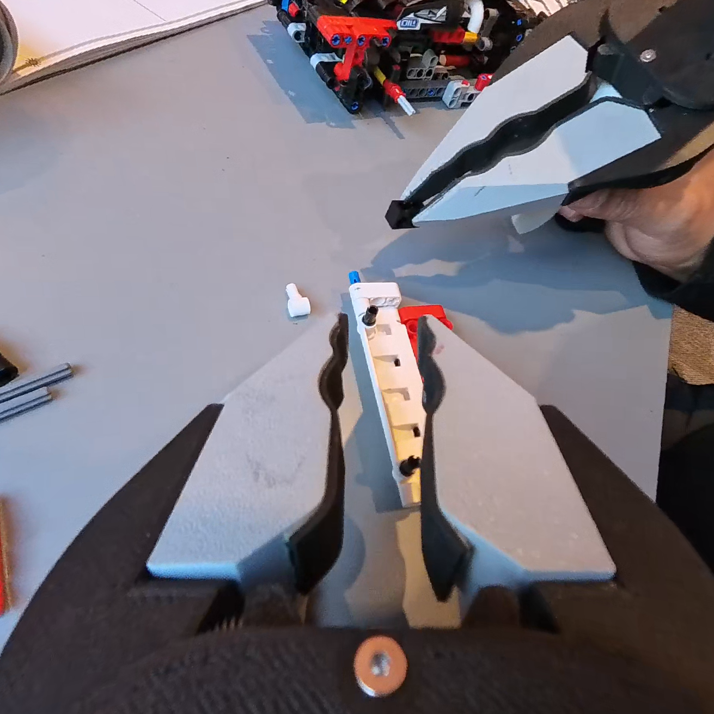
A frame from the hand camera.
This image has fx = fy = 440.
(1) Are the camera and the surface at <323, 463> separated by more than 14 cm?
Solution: no
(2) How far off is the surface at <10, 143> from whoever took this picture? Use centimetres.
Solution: From the viewpoint of this photo, the surface at <10, 143> is 20.8 cm away.
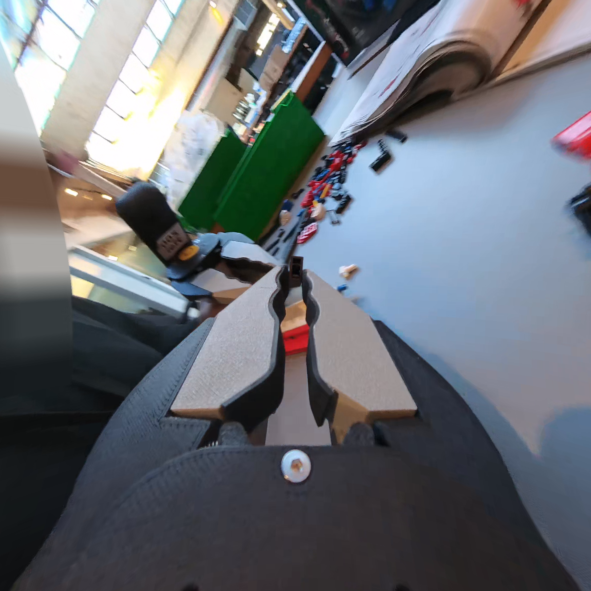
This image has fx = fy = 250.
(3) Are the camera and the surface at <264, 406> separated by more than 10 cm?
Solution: no
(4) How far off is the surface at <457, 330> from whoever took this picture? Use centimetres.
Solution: From the viewpoint of this photo, the surface at <457, 330> is 13.0 cm away.
